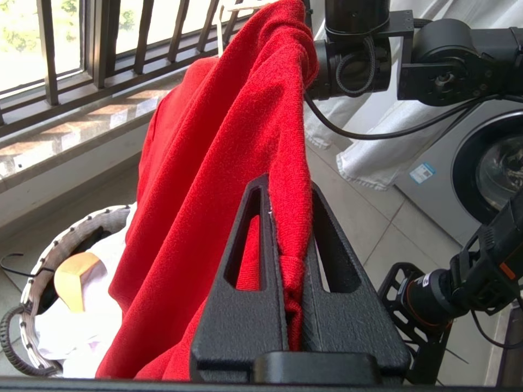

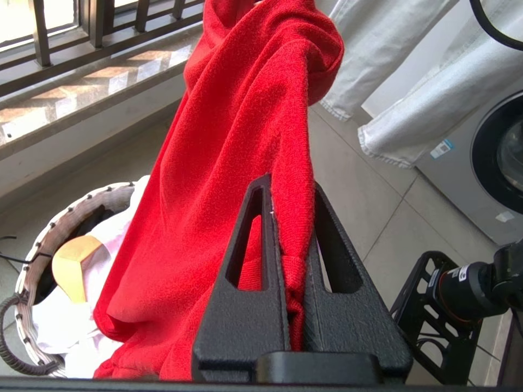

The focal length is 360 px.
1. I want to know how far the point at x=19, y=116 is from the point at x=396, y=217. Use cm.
127.2
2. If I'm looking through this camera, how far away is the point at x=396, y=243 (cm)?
135.7
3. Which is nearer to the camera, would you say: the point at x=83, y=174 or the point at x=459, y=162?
point at x=83, y=174
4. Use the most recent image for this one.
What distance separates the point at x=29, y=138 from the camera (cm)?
71.8
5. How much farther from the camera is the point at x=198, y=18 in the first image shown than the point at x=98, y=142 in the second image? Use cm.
15.3
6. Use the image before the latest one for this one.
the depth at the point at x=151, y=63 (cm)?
104.3
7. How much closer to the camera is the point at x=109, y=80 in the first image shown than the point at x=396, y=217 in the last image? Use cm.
46.5
